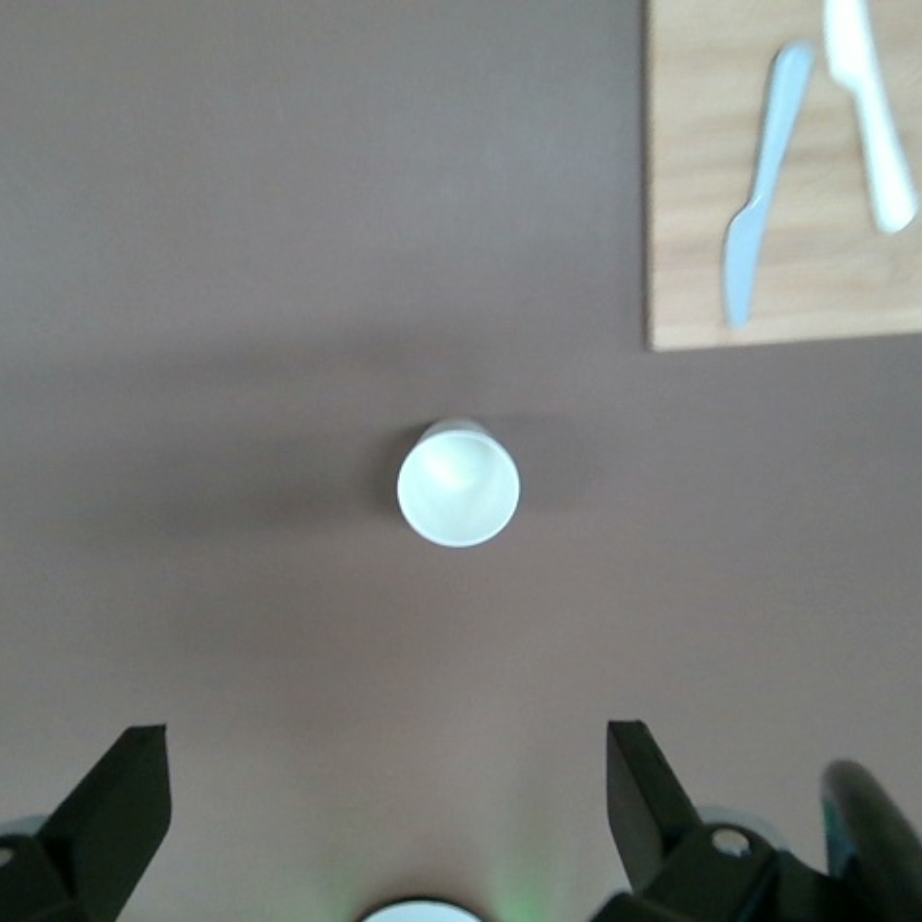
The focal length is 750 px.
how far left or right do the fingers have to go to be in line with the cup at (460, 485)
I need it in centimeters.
3.2 right

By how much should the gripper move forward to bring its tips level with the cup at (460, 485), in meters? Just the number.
0.385

